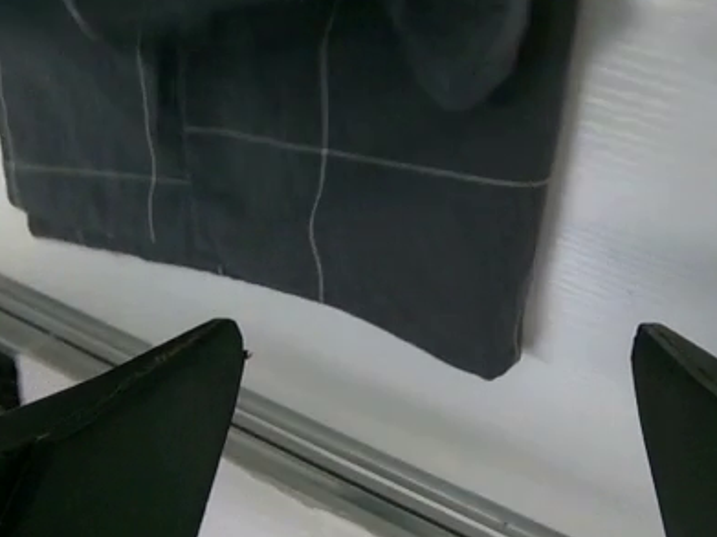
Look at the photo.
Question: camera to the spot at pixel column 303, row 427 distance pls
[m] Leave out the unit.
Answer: 0.363

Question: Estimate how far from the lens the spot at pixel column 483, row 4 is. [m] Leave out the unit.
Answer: 0.205

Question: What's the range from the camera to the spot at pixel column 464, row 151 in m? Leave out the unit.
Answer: 0.253

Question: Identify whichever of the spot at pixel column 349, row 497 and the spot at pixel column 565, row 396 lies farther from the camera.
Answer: spot at pixel column 349, row 497

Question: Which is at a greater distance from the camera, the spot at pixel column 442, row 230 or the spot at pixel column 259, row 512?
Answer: spot at pixel column 259, row 512

